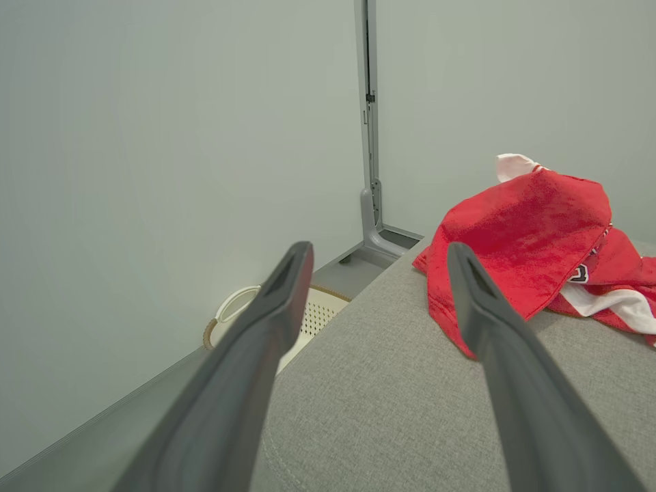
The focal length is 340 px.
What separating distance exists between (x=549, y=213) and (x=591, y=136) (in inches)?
20.21

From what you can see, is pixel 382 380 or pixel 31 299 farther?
pixel 31 299

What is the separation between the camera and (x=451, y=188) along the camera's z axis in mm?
879

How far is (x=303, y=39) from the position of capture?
25.81 inches

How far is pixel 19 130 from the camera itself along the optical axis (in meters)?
0.421

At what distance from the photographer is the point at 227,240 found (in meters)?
0.679

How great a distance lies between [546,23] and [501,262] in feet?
1.921

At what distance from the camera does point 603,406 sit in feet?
0.734

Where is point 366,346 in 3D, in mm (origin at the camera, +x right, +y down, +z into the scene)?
(37, 96, 322)

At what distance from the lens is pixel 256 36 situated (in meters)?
0.591

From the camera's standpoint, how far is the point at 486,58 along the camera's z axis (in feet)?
2.238

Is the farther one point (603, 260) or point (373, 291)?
point (373, 291)

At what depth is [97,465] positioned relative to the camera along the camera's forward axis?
543mm

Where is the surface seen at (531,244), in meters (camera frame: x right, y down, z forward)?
(0.191, -0.001, 0.295)

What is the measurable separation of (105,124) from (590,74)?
0.829 m

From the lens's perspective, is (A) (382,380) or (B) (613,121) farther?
(B) (613,121)

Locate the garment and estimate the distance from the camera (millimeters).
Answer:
(528, 239), 295 millimeters

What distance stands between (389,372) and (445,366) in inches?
1.92
